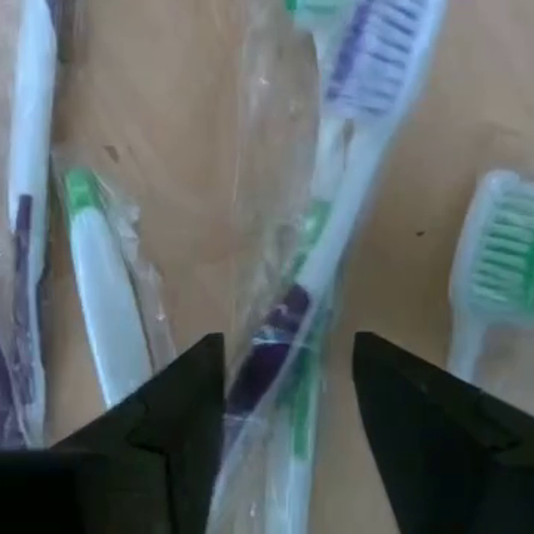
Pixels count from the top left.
The end effector reaches the toothbrush at pixel (508, 249) with its fingertips after moving 4cm right, 3cm up and 0cm back.
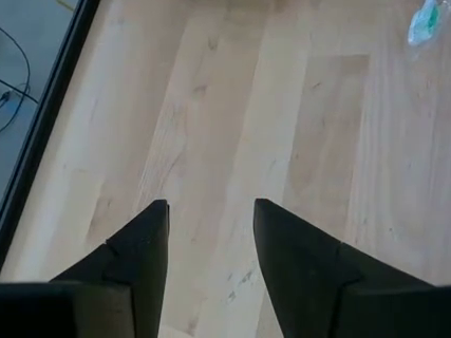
The end effector reaches the green toothbrush at pixel (426, 17) with its fingertips after moving 18cm right, 6cm up and 18cm forward.
